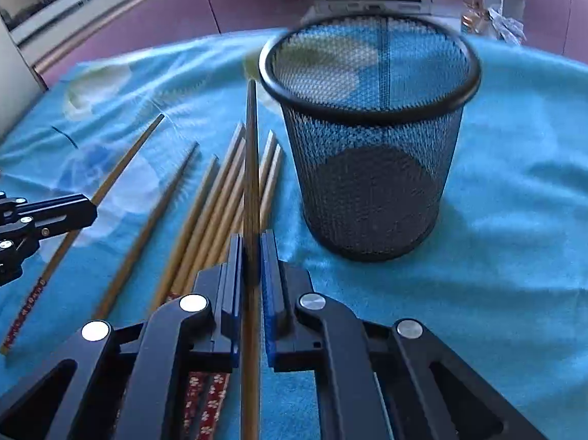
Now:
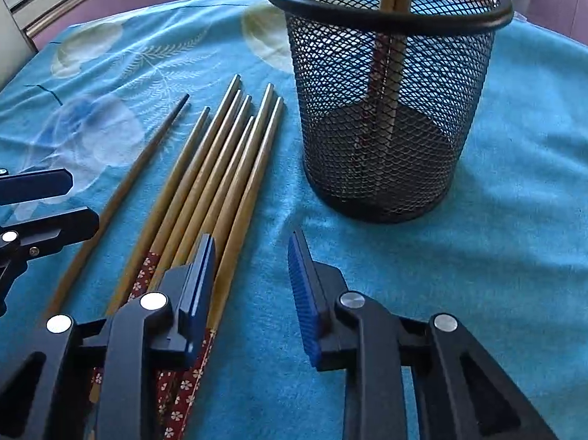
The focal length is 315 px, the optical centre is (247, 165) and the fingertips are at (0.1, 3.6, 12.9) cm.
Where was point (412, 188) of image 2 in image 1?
[399, 228]
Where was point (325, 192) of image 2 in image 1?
[321, 235]
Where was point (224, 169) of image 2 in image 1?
[233, 215]
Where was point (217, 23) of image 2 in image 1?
[219, 68]
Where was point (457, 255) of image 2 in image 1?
[442, 286]
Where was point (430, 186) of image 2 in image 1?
[415, 225]
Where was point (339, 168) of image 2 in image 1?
[333, 213]
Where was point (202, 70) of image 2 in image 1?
[208, 117]
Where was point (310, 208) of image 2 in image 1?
[309, 250]
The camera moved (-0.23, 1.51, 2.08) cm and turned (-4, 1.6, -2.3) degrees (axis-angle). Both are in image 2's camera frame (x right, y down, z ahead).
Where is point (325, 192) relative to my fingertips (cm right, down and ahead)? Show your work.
Same point in image 1: (321, 235)
Lens distortion: too large to triangulate
Estimated depth ≈ 14.3 cm
Right of the camera = (x − centre x) × depth / focal length = (325 − 247) × 14.3 / 315 = 3.5 cm
Down from the camera = (y − centre y) × depth / focal length = (192 − 165) × 14.3 / 315 = 1.2 cm
Offset = (right, down, depth) − fingertips = (3.5, 1.2, 14.3) − (0.1, 3.6, 12.9) = (3.4, -2.4, 1.4) cm
Between the fingers? no
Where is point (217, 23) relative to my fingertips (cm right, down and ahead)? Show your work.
Same point in image 1: (219, 68)
Lens distortion: too large to triangulate
Estimated depth ≈ 28.6 cm
Right of the camera ≈ -3.0 cm
Down from the camera ≈ -14.0 cm
Offset = (right, down, depth) − fingertips = (-3.0, -14.0, 28.6) − (0.1, 3.6, 12.9) = (-3.1, -17.6, 15.7) cm
Between the fingers? no
